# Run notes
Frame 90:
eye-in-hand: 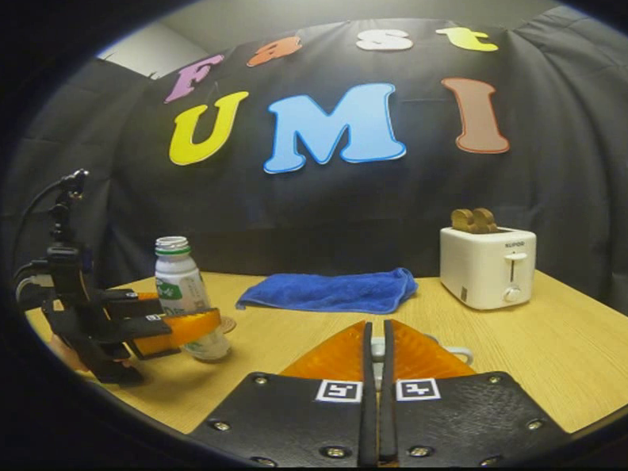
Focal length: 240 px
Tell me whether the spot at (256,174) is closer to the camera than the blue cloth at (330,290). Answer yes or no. No.
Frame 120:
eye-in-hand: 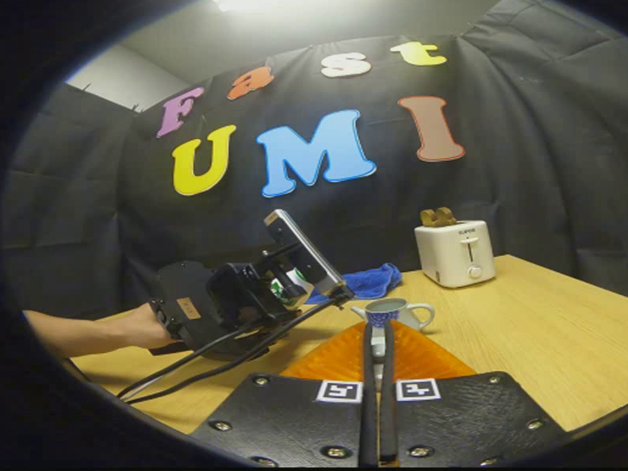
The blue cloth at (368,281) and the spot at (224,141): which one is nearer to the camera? The blue cloth at (368,281).
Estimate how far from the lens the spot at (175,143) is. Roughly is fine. Roughly 813mm.
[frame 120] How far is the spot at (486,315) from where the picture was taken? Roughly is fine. Roughly 280mm.
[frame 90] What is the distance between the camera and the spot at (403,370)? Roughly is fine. Roughly 77mm.
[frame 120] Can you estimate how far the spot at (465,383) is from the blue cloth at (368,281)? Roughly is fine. Roughly 506mm.
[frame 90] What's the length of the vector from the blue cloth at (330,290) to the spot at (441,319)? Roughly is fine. Roughly 213mm.
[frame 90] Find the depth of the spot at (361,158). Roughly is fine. Roughly 511mm.
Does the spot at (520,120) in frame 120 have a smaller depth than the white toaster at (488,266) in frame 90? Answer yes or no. No.
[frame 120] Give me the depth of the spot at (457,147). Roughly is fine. Roughly 559mm.
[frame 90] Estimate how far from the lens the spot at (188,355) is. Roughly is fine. Roughly 262mm.
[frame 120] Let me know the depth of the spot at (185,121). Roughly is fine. Roughly 807mm.
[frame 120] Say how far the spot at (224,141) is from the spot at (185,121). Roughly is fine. Roughly 345mm.
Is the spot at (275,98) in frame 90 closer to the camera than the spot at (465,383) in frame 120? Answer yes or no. No.
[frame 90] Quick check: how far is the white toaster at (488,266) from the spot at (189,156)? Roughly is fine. Roughly 844mm.
